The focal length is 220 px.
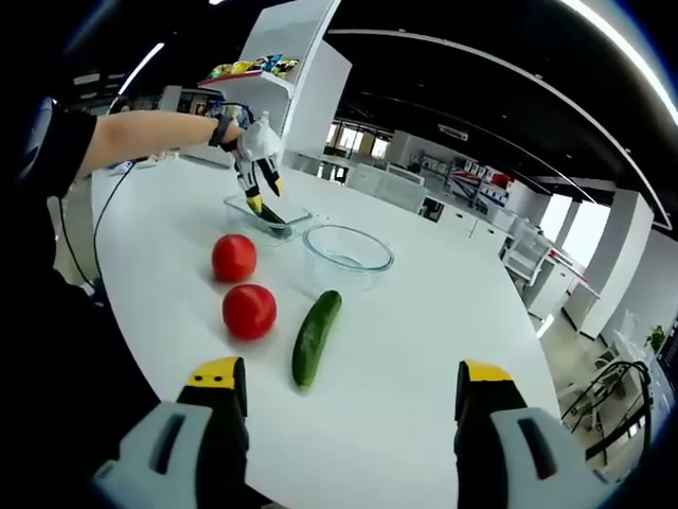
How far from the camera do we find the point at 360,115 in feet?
18.146

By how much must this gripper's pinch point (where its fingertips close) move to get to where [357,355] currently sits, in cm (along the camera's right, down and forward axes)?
(-0.6, 7.2, 13.6)

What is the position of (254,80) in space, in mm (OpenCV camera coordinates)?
(-521, -928, 822)

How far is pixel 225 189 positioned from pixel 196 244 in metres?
0.405

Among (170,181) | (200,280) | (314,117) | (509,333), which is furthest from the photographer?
(314,117)

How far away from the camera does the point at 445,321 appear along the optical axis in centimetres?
37.6

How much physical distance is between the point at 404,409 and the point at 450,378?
0.096m

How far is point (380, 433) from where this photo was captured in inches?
6.84

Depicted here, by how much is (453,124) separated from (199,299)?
6.342 m

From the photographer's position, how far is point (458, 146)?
17.516ft

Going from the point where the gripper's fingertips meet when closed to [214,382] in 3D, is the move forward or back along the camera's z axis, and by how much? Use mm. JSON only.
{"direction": "back", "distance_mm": 61}

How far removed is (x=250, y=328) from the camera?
0.217 m

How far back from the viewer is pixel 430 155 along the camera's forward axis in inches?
224.61

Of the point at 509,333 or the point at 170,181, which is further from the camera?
the point at 170,181

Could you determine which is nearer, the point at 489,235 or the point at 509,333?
the point at 509,333

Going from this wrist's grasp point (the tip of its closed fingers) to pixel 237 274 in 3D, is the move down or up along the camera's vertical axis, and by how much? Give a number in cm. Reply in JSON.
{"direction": "up", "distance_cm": 2.8}

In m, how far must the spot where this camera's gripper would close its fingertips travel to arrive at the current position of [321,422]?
0.124

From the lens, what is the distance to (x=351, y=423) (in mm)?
179

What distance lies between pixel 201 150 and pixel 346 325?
1.334 metres

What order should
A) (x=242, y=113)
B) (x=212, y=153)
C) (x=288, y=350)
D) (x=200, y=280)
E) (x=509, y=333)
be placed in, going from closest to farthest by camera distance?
(x=288, y=350)
(x=200, y=280)
(x=509, y=333)
(x=212, y=153)
(x=242, y=113)

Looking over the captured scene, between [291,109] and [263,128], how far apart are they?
1024 mm

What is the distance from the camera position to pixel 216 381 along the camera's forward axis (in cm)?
6.7

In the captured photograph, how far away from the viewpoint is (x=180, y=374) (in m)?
0.155

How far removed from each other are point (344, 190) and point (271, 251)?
0.797 meters

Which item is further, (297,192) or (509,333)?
(297,192)

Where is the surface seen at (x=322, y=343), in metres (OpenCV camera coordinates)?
(-0.035, 0.101, 0.242)

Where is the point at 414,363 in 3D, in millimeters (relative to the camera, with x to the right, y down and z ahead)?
(85, 148, 274)
